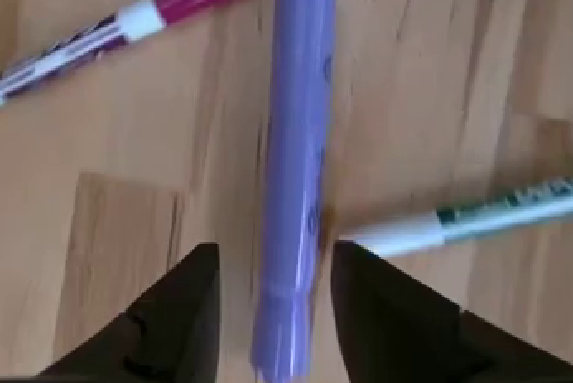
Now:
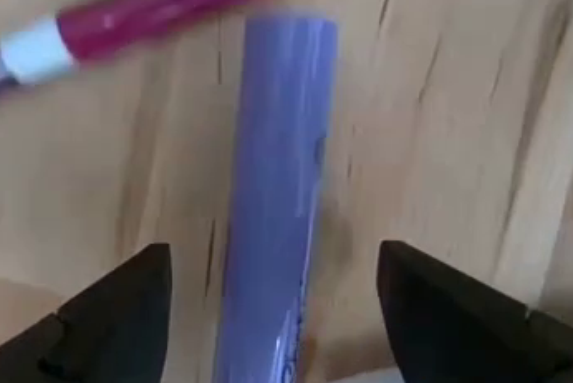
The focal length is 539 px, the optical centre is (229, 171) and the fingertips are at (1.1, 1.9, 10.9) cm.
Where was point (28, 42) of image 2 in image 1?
[135, 13]
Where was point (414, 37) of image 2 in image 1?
out of view
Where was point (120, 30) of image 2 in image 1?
[194, 2]
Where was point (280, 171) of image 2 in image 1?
[301, 84]
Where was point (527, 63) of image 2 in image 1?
[472, 5]
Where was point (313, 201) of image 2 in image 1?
[327, 109]
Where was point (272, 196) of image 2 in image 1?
[298, 108]
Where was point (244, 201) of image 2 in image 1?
[279, 105]
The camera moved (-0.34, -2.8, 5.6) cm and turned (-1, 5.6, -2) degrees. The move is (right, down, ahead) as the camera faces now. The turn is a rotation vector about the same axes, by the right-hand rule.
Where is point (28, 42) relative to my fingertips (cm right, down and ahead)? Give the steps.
In image 1: (135, 13)
Lens distortion: small
Without the rotation = (135, 13) rotated by (1, -5.6, 2) degrees = (85, -5)
Disparity in x = 85 − 28 = 57 px
Pixels from centre = 85 − 229 = -144 px
Depth = (focal length × move right − pixels from centre × move ahead) ÷ disparity = (539 × (-0.34) − (-144) × 5.6) ÷ 57 = (-183.26 − (-806.4)) ÷ 57 = 623.14 ÷ 57 = 10.9 cm
Right of the camera = (x − centre x) × depth ÷ focal length = (28 − 229) × 10.9 ÷ 539 = -4.1 cm
Down from the camera = (y − centre y) × depth ÷ focal length = (42 − 171) × 10.9 ÷ 539 = -2.6 cm
Offset = (right, down, depth) − fingertips = (-4.1, -2.6, 10.9) − (1.1, 1.9, 10.9) = (-5.2, -4.5, 0.0) cm
Between the fingers? no
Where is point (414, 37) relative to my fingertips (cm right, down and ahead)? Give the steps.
In image 1: out of view, so can't triangulate
Estimated depth ≈ 11.4 cm
Right of the camera = (x − centre x) × depth ÷ focal length = (414 − 229) × 11.4 ÷ 539 = 3.9 cm
Down from the camera = (y − centre y) × depth ÷ focal length = (37 − 171) × 11.4 ÷ 539 = -2.8 cm
Offset = (right, down, depth) − fingertips = (3.9, -2.8, 11.4) − (1.1, 1.9, 10.9) = (2.8, -4.7, 0.5) cm
Between the fingers? no
